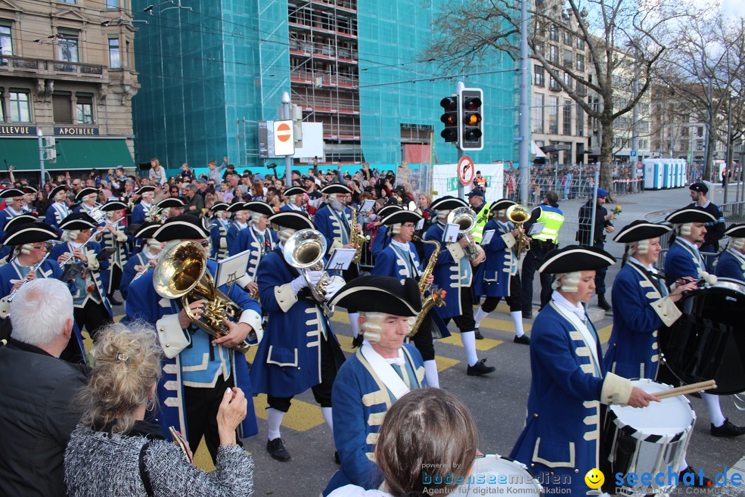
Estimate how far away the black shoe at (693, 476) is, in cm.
452.7
